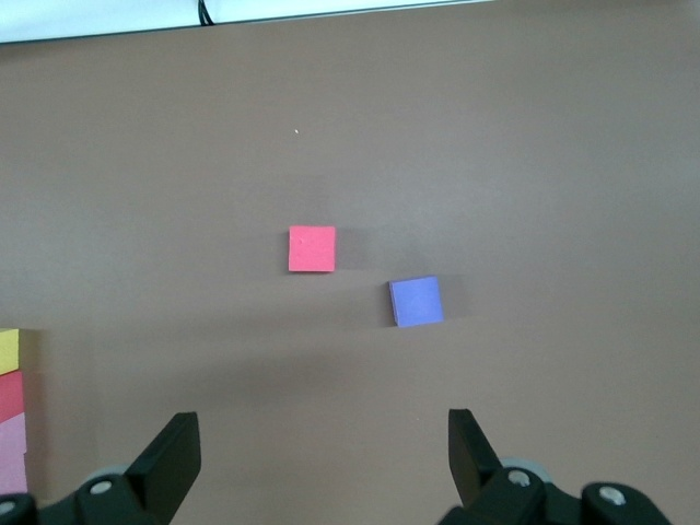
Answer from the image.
1. Range to the spot at 516,240 (cm)? Leave out the unit.
61.0
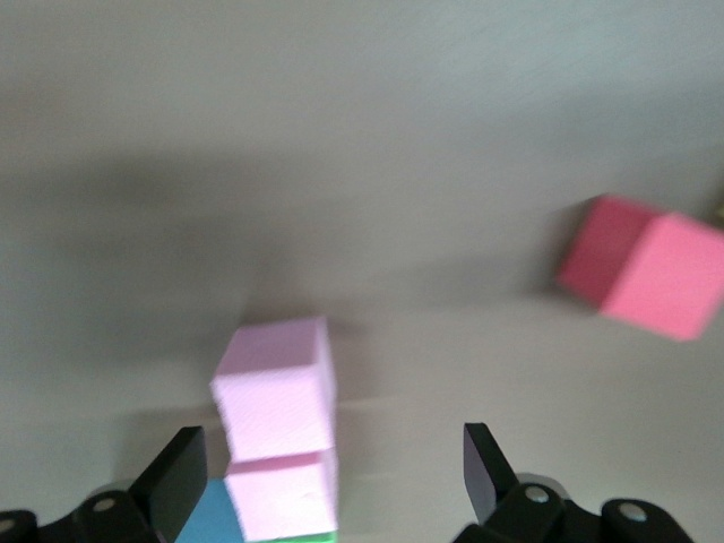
2. Range to the spot at 605,510 (cm)? Leave out the unit.
9.9
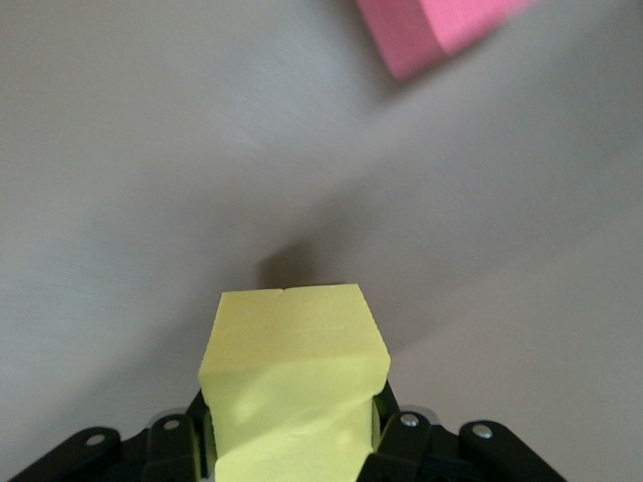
3. Range to the spot at 184,130 (cm)? Leave out the unit.
18.0
